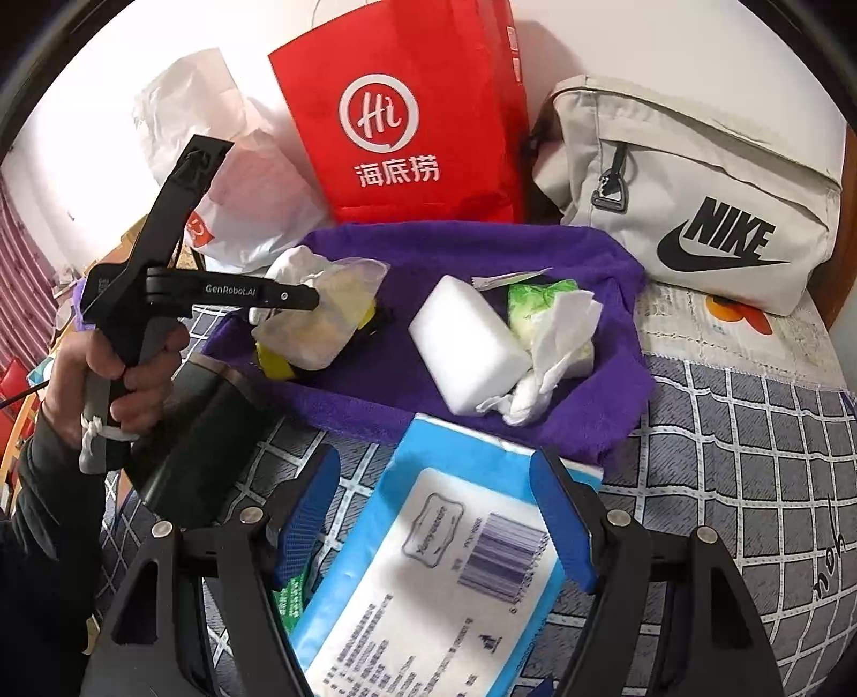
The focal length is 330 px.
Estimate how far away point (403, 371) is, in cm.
23.4
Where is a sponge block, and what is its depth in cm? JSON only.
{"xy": [471, 354], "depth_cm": 18.1}
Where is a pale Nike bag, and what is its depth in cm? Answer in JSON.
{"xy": [679, 219], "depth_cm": 19.3}
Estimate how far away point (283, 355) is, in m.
0.231
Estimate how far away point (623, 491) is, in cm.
15.6
